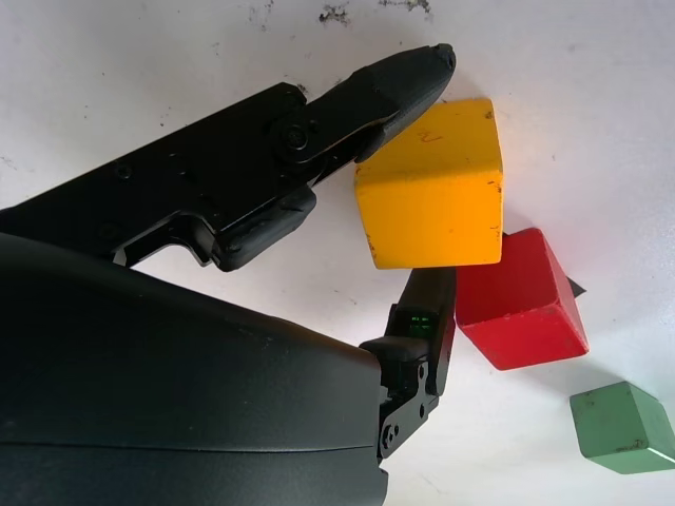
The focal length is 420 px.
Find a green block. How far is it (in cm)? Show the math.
Position in the image: (624, 431)
Edges: (614, 384), (634, 472)
Size in pixels = √((634 - 614)² + (472 - 384)²) = 90 px
True size ≈ 6.5 cm
Depth = focal length · true size / size in pixels = 420 · 6.5 / 90 = 30.3 cm
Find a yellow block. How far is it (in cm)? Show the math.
Position in the image: (429, 187)
Edges: (355, 188), (501, 180)
Size in pixels = √((501 - 355)² + (188 - 180)²) = 146 px
True size ≈ 4.7 cm
Depth = focal length · true size / size in pixels = 420 · 4.7 / 146 = 13.5 cm
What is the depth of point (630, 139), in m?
0.161
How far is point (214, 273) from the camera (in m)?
0.263
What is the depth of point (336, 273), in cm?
24.7
